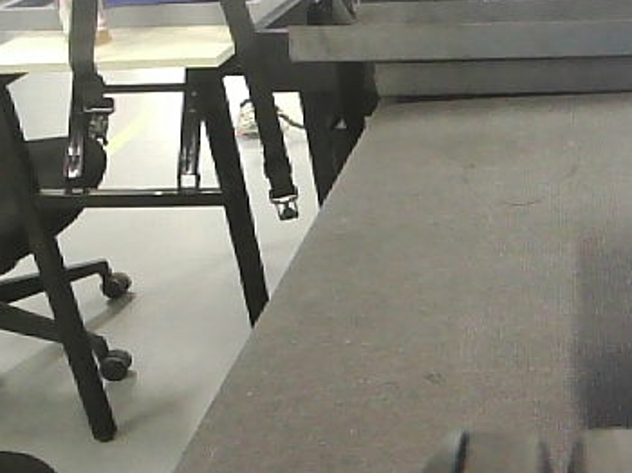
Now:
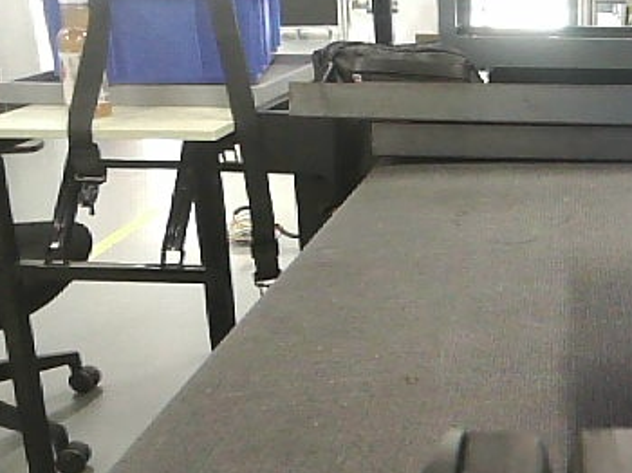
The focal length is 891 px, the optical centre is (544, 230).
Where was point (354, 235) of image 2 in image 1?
[367, 198]
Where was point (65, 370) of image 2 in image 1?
[96, 279]
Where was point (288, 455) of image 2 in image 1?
[328, 468]
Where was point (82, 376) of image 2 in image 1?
[112, 283]
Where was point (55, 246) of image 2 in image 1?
[73, 175]
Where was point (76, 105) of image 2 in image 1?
[75, 36]
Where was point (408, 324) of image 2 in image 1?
[427, 309]
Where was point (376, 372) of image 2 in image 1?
[401, 369]
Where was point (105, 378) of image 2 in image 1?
[136, 282]
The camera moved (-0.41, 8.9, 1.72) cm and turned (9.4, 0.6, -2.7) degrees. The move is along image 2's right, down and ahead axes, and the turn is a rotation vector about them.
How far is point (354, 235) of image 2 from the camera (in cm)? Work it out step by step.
Same point in image 1: (367, 198)
Lens distortion: small
Without the rotation = (367, 198) rotated by (-9.4, -0.6, 2.7) degrees = (354, 336)
Shift in y = 336 − 235 = 101 px
Pixels from centre = 336 − 230 = 106 px
Depth = (focal length × move down − pixels from centre × move ahead) / shift = (891 × 8.9 − 106 × 1.72) / 101 = (7929.9 − 182.32) / 101 = 7747.58 / 101 = 76.7 cm
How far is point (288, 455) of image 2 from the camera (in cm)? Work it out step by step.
Same point in image 1: (328, 468)
Lens distortion: small
Without the rotation = (328, 468) rotated by (-9.4, -0.6, 2.7) degrees = (290, 623)
Shift in y = 623 − 455 = 168 px
Pixels from centre = 623 − 230 = 393 px
Depth = (focal length × move down − pixels from centre × move ahead) / shift = (891 × 8.9 − 393 × 1.72) / 168 = (7929.9 − 675.96) / 168 = 7253.94 / 168 = 43.2 cm
